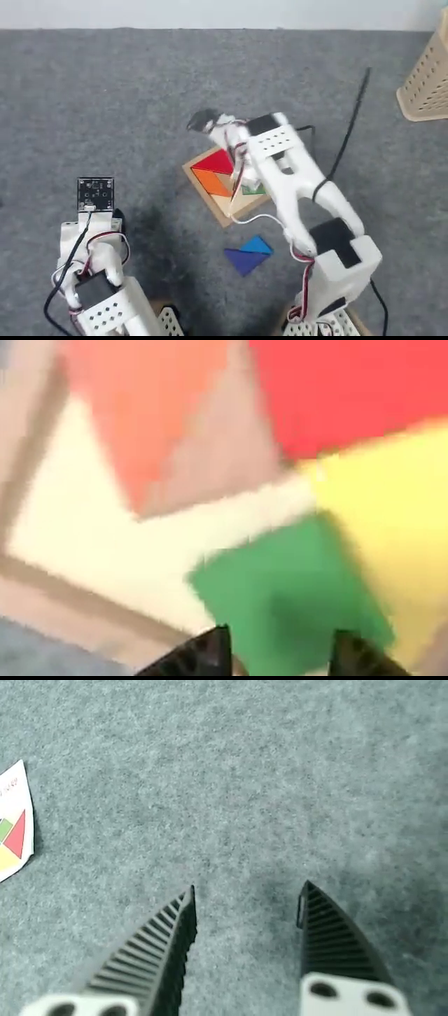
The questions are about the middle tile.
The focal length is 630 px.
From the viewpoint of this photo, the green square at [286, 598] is fourteen centimetres away.
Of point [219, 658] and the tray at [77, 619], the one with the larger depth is the tray at [77, 619].
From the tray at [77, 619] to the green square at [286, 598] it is five centimetres.
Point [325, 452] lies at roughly thirteen centimetres from the camera.
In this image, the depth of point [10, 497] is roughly fourteen centimetres.
